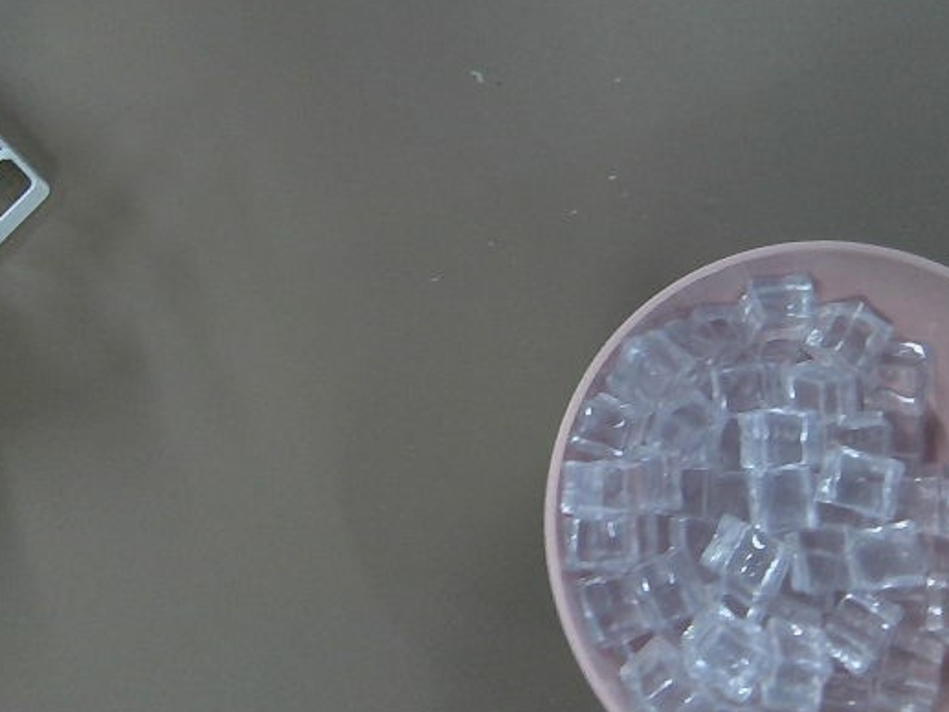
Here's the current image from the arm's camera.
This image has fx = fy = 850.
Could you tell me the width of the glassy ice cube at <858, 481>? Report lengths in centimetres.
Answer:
2.9 centimetres.
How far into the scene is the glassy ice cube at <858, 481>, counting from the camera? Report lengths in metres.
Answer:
0.325 metres.
